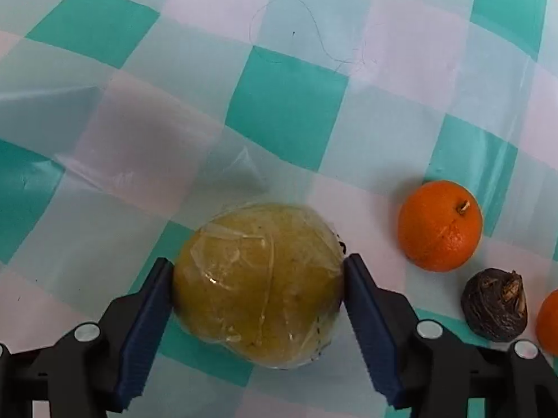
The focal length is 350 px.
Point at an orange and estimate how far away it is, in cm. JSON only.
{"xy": [441, 223], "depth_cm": 14.1}
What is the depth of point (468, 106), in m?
0.168
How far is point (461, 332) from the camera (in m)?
0.137
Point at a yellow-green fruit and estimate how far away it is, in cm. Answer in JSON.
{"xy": [259, 276], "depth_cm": 10.0}
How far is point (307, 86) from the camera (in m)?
0.183
